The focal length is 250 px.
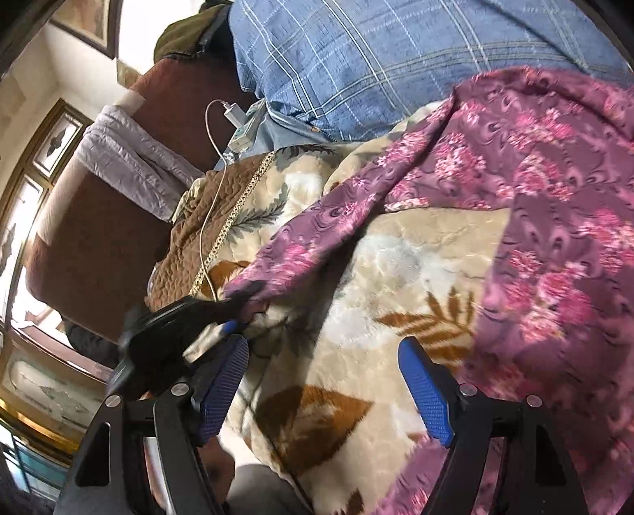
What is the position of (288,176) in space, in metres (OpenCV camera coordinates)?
(-0.044, -0.126, 0.381)

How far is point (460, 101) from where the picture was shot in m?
0.223

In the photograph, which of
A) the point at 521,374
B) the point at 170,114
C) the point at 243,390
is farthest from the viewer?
the point at 170,114

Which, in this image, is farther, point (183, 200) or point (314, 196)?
point (183, 200)

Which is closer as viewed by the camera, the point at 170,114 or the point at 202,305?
the point at 202,305

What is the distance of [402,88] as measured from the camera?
0.976 feet

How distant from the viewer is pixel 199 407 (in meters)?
0.065

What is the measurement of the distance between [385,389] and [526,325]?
119 millimetres

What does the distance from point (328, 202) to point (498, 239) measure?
0.181 meters

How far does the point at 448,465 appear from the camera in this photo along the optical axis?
4.2 centimetres

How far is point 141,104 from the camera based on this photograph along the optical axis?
43.0 centimetres

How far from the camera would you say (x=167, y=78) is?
454mm

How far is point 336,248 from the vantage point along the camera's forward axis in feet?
0.829

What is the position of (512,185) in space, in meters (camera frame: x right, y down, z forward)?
(0.157, -0.061, 0.153)

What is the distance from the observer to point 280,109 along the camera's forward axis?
461 mm

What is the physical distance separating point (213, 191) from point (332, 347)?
33.5 cm

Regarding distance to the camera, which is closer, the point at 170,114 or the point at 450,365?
the point at 450,365

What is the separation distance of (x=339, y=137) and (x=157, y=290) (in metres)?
0.437

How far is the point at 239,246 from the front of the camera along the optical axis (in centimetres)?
37.0

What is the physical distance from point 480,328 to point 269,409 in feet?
0.739

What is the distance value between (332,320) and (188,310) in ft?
0.430

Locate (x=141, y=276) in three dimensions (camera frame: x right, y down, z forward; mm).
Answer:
(-426, 41, 506)

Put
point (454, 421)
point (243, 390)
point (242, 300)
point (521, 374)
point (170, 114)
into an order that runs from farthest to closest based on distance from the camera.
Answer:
point (170, 114)
point (243, 390)
point (242, 300)
point (521, 374)
point (454, 421)
